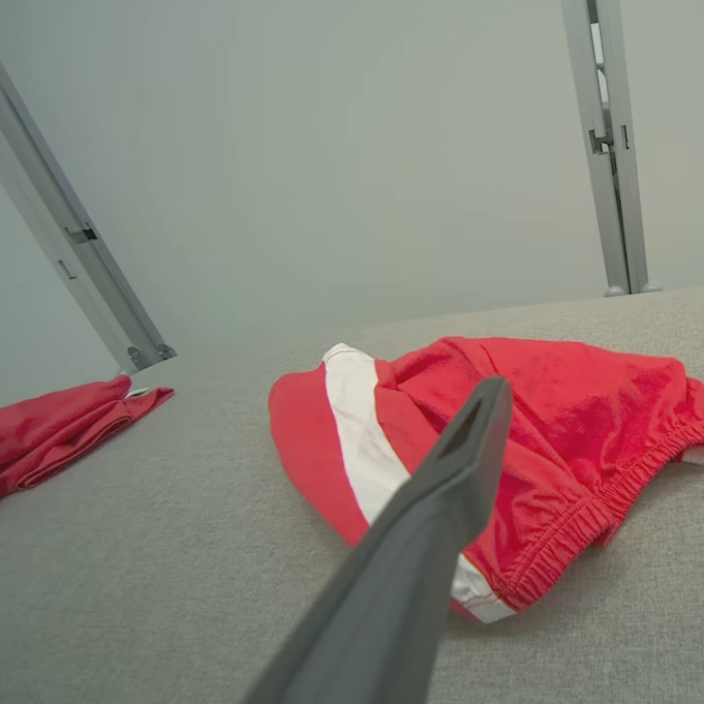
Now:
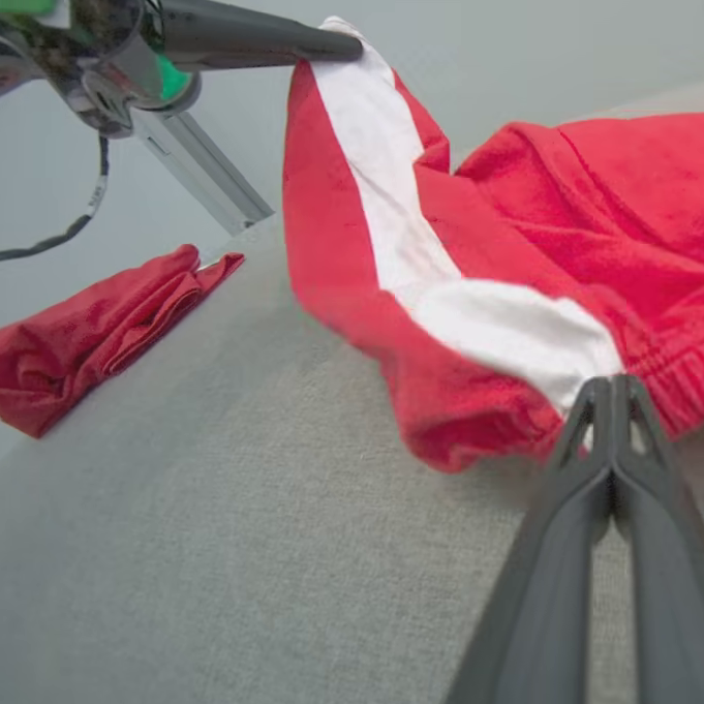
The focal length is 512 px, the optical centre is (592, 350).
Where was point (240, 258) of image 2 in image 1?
[170, 392]
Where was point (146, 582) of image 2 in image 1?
[94, 660]
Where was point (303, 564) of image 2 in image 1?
[261, 632]
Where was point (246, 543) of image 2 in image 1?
[205, 621]
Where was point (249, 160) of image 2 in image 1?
[154, 293]
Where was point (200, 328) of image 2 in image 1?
[131, 451]
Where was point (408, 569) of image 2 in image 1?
hidden
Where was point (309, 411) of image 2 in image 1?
[262, 522]
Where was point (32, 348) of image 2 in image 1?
out of view
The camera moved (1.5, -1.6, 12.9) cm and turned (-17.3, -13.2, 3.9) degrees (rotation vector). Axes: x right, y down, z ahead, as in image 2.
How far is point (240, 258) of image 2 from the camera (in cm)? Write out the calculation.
In image 1: (170, 392)
Lens distortion: too large to triangulate
Depth ≈ 45.9 cm
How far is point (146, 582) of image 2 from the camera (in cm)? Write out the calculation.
In image 1: (94, 660)
Lens distortion: too large to triangulate
Depth ≈ 22.7 cm
